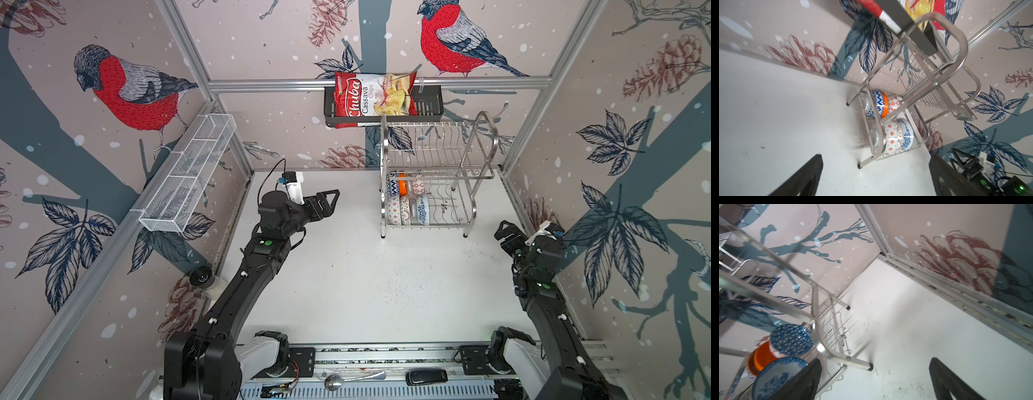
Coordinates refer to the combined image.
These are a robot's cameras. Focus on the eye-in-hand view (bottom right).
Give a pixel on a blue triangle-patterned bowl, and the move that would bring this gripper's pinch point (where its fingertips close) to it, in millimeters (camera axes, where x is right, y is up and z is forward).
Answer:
[792, 339], offset (-281, -74, 277)

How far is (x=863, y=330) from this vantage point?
33.6cm

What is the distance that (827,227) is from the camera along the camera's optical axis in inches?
16.55

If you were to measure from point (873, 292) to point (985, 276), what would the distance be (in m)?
0.293

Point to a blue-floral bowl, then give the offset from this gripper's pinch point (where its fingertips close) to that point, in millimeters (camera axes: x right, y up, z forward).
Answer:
(776, 375), offset (-232, -116, 166)

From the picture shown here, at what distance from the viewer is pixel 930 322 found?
24.2 cm

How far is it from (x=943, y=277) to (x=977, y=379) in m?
0.244

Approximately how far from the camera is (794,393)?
6.5 cm

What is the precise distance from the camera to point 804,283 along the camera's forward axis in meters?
0.491

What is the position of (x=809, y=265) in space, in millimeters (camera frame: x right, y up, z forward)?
(-277, 138, 464)

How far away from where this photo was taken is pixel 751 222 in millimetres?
342

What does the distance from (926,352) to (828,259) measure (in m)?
0.481

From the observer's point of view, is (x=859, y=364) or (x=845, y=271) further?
(x=845, y=271)

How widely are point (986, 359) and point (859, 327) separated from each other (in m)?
0.288

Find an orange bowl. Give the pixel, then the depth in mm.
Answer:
(763, 358), 312 mm

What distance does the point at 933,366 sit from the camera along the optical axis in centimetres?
8.8

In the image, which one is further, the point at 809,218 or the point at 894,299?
the point at 809,218

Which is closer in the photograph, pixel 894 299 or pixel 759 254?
pixel 894 299

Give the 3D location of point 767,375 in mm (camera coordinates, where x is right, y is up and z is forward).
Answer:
(-237, -156, 242)

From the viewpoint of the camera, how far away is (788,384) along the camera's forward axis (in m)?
0.066
